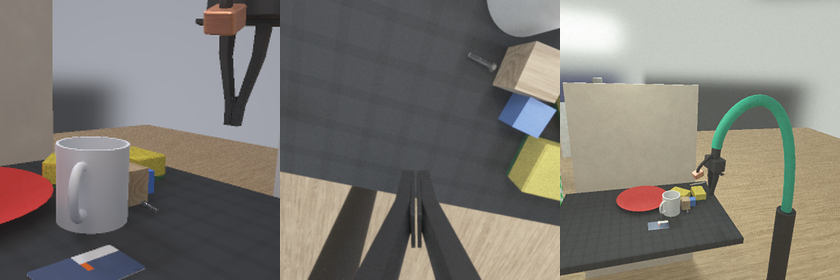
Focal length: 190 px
Prompt: Is it the surface at (306, 183) or the bolt located at (482, 62) that's closer to the camera?
Response: the bolt located at (482, 62)

Prompt: So how far away from us is the block located at (531, 71) in this picture?
Response: around 16.1 cm

Prompt: Of the surface at (530, 239) and the surface at (489, 119), which is a longer way from the camera?
Response: the surface at (530, 239)

Prompt: Say the depth of the sponge located at (537, 167).
Response: around 20.1 cm

Prompt: Can you tell me whether the surface at (400, 140) or the surface at (502, 192) is closer to the camera?
Response: the surface at (400, 140)

Prompt: How much distance lies between the sponge located at (537, 167) and the block located at (531, 71), point to point?
Response: around 10.0 cm

Prompt: What's the distance to the surface at (528, 68) from the camera position?
Response: around 16.0 cm

